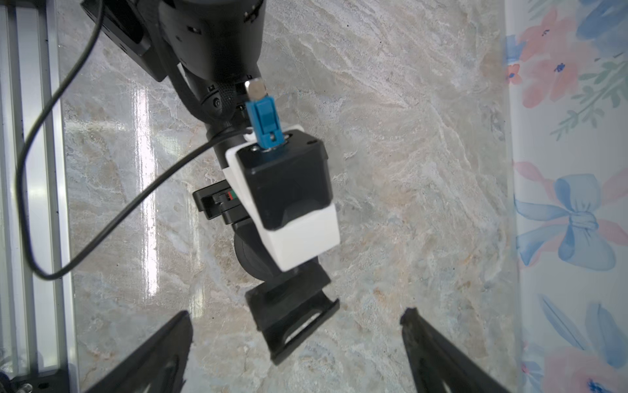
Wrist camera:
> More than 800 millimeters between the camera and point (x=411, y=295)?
nope
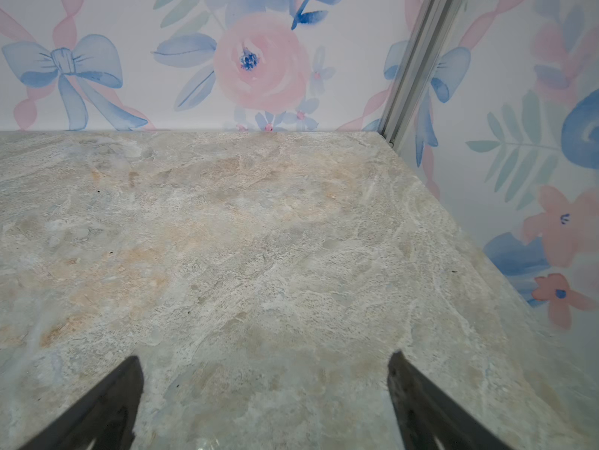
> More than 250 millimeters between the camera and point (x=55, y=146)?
yep
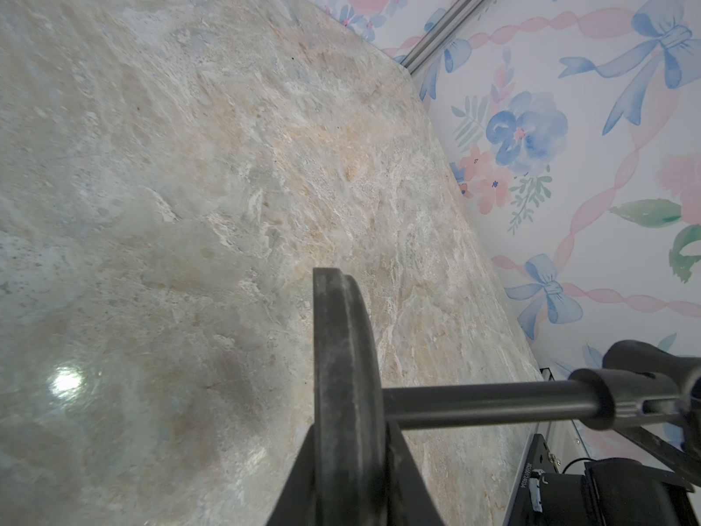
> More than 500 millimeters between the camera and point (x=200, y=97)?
nope
